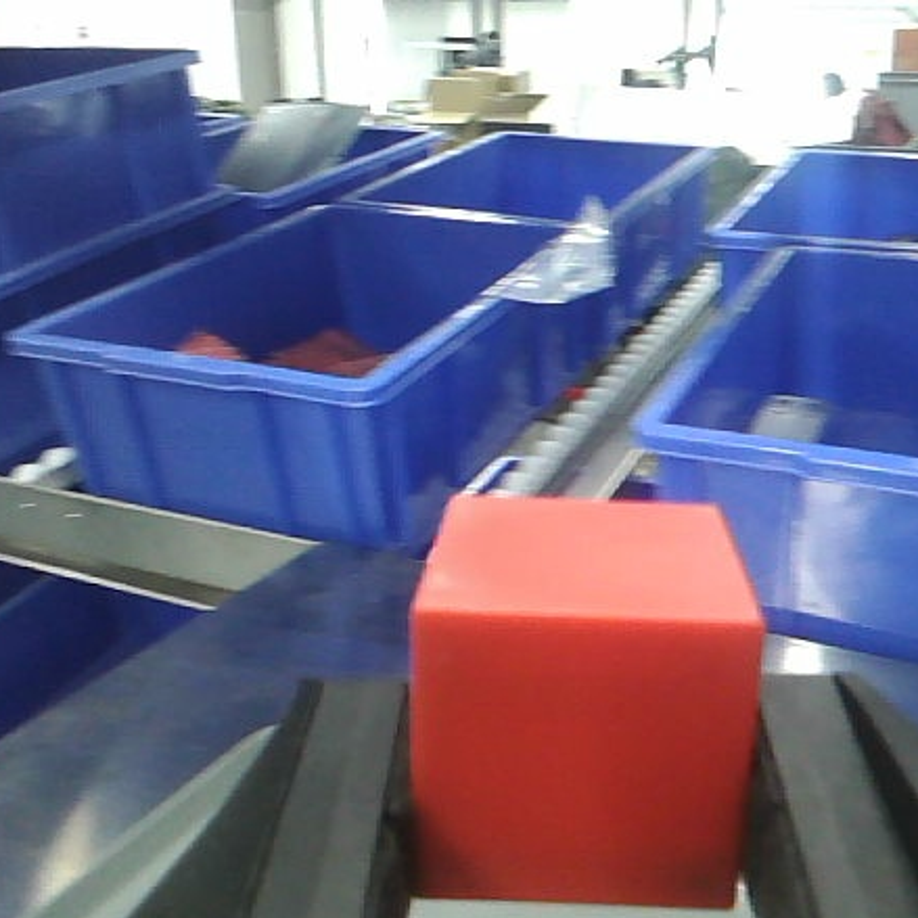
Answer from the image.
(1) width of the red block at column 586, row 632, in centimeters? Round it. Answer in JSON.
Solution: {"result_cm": 3}
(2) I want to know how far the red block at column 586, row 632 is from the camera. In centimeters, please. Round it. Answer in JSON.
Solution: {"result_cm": 10}
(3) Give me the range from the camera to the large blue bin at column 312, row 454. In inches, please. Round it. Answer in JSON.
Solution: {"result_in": 31}
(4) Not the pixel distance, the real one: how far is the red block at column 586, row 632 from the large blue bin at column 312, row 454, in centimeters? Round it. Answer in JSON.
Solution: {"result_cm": 73}
